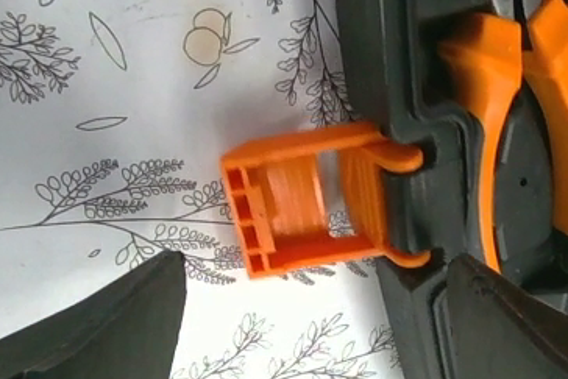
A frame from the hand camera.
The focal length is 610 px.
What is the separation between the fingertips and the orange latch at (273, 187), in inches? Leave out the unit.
0.9

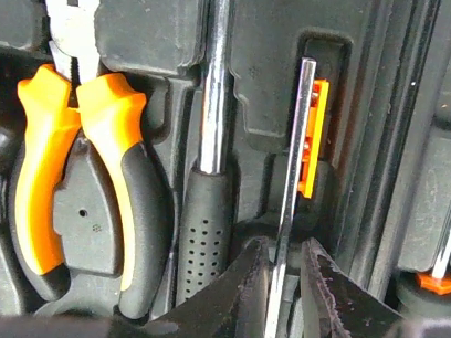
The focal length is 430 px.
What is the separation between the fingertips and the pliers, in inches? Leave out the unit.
2.8

